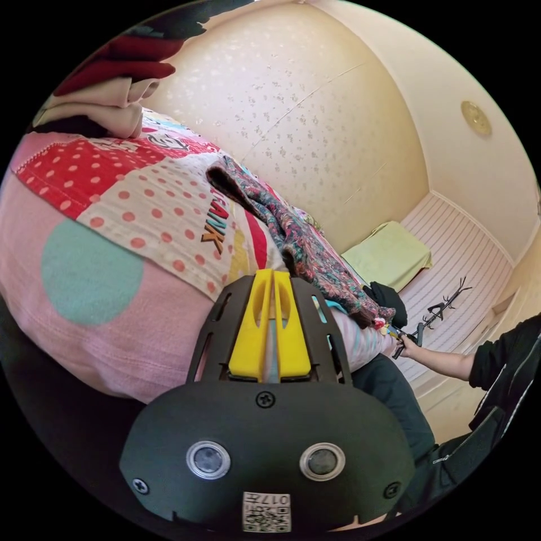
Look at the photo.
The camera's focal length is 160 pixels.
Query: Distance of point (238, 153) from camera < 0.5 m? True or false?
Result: False
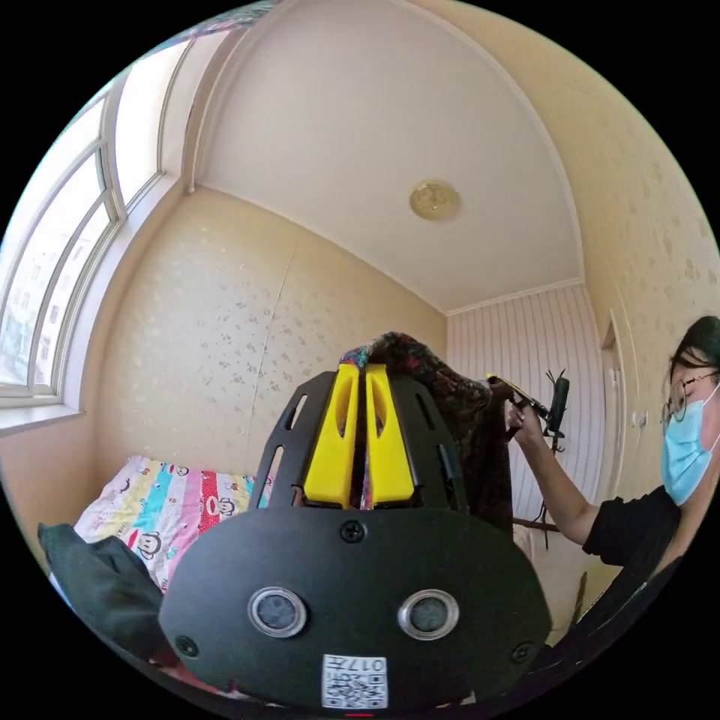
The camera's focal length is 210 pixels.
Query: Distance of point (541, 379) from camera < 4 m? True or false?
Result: True
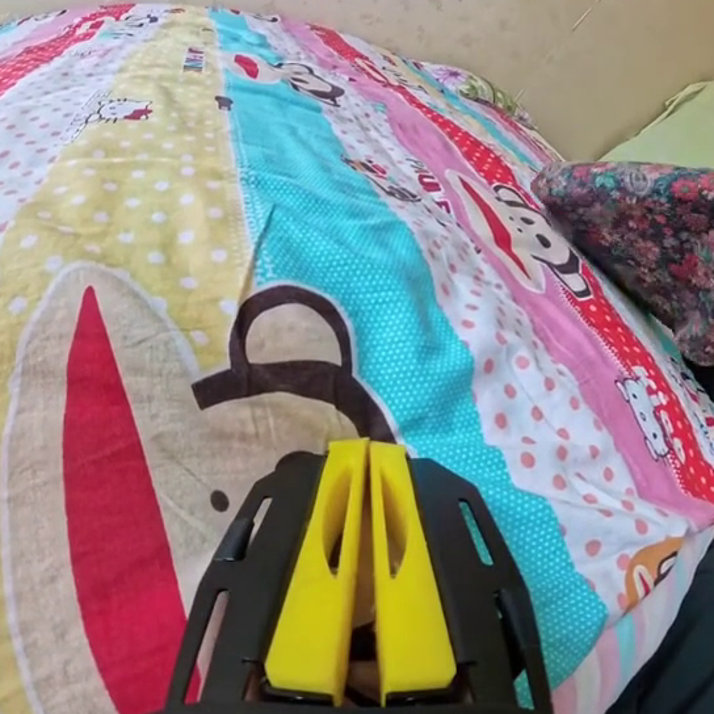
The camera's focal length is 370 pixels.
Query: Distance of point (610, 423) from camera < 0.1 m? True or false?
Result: False
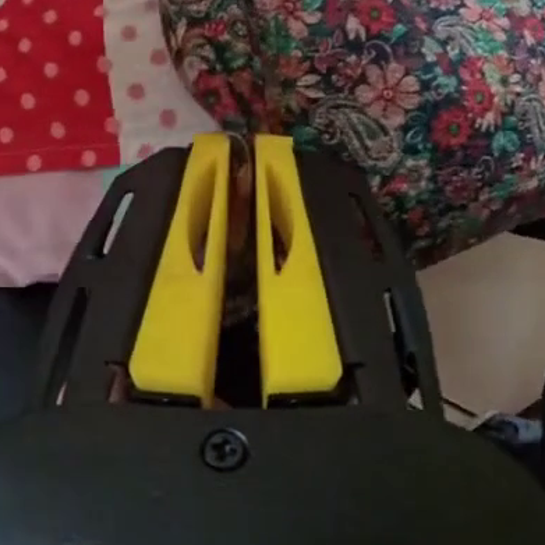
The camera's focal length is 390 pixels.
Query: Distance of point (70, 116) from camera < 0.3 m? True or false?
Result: True
